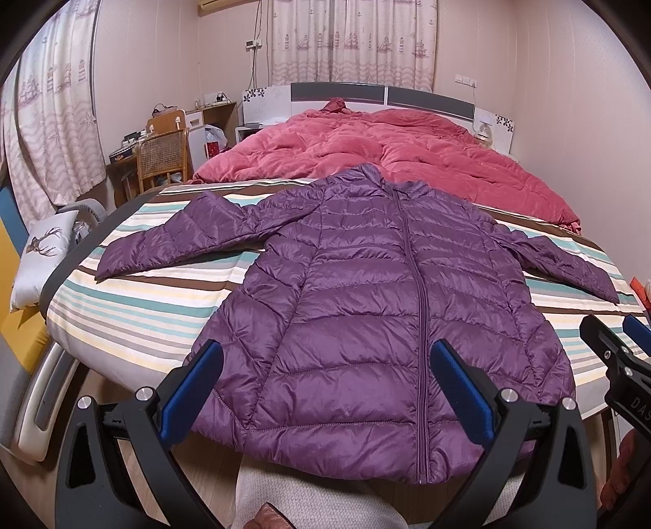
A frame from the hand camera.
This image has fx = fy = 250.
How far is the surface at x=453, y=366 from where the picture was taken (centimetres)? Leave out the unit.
8.2
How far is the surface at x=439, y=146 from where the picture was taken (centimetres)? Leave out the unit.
101.8
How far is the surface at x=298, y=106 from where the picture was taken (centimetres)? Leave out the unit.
203.3
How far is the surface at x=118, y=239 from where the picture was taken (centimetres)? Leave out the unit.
38.4
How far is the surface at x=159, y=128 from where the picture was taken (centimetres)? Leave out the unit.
148.6
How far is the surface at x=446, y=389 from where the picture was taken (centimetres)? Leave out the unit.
8.6
